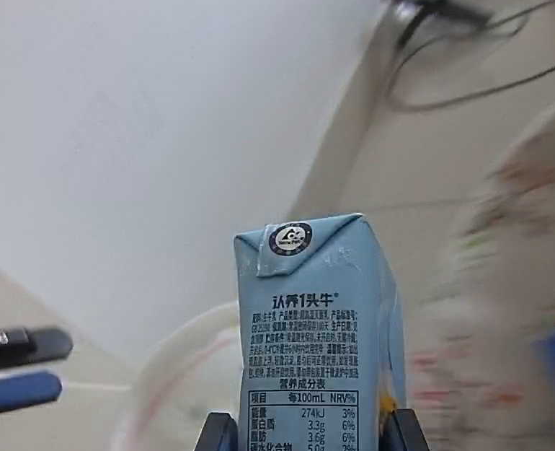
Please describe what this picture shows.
A light blue carton printed with Chinese text stands between dark gripper jaws, with a pale surface, a dark cable and blurred objects in the background.
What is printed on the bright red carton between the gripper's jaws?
The carton is light blue rather than red, and it bears Chinese text and a nutrition table.
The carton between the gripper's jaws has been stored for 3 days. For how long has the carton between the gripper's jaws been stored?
It has been stored for 3 days.
Based on this photo, what's the distance between the light blue milk carton at pixel (311, 431) and the spot at (324, 444)? Give it in centimetres.
0.4 cm.
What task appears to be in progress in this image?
Gripping or handling a carton.
Need depth of the spot at pixel (180, 374) from the camera. Give it in centimetres.
35.6 cm.
